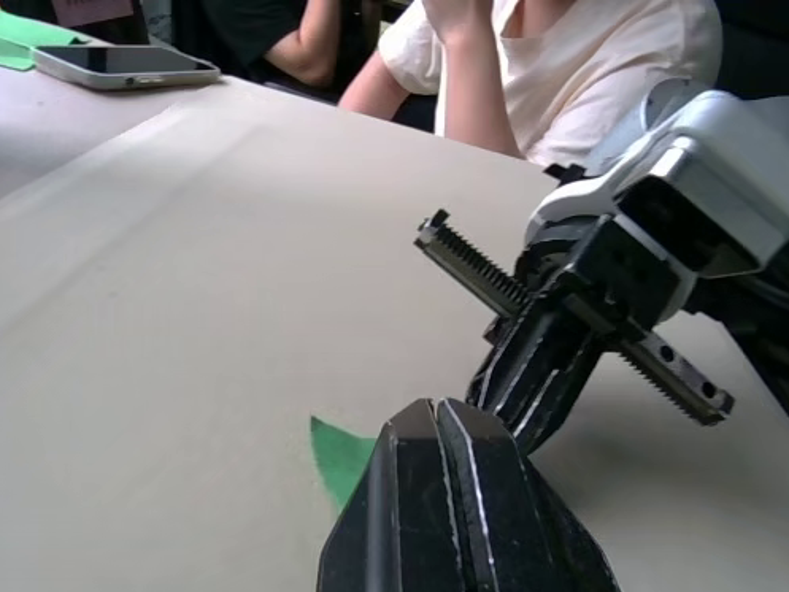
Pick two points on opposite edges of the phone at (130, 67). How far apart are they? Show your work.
Real size ~ 14.7 cm
Endpoints: (37, 67), (216, 67)
Size in the image = 216 - 37 = 179 px
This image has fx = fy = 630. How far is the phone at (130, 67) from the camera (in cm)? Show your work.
Depth = focal length * real size / size in the image = 630 * 14.7 / 179 = 51.7 cm
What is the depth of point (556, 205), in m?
0.228
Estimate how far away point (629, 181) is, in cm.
19.0
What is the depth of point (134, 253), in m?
0.285
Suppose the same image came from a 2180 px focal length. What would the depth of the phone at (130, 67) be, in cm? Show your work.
Depth = focal length * real size / size in the image = 2180 * 14.7 / 179 = 179.0 cm
